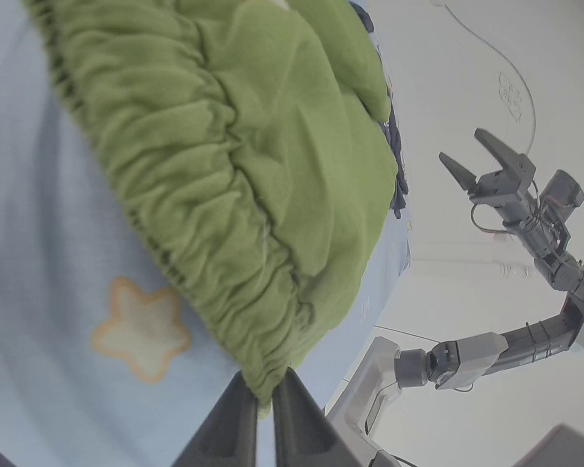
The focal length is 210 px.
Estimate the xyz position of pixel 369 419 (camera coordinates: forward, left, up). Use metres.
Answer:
(0.267, -0.140, -0.301)

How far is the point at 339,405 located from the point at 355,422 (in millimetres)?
34

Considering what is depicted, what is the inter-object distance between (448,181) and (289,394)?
976mm

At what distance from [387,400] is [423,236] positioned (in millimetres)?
678

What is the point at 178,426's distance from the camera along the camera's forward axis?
0.201 feet

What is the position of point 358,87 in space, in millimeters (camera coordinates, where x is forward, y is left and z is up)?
(187, -67, 143)

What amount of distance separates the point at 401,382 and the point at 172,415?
46.6cm

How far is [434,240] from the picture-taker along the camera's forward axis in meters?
0.805

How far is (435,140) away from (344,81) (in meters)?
0.842

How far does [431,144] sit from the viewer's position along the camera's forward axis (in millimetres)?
783

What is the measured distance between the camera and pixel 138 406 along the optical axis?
0.166 ft

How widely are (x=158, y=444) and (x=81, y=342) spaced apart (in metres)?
0.057

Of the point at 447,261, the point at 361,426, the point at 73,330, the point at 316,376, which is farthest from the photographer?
the point at 447,261

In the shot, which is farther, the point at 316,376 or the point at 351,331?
the point at 351,331

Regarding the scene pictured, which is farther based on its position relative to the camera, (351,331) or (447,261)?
(447,261)

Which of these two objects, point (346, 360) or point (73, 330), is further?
point (346, 360)

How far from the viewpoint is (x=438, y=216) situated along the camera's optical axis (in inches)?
31.17

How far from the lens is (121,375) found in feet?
0.161

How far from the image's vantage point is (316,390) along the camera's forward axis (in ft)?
0.566

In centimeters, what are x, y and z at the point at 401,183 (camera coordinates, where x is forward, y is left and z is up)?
(63.7, -34.0, 16.1)

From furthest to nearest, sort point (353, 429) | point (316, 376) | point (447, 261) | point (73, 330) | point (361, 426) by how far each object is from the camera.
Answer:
point (447, 261)
point (361, 426)
point (353, 429)
point (316, 376)
point (73, 330)

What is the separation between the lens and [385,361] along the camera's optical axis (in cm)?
38.0

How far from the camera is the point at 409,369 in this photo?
35.8 cm
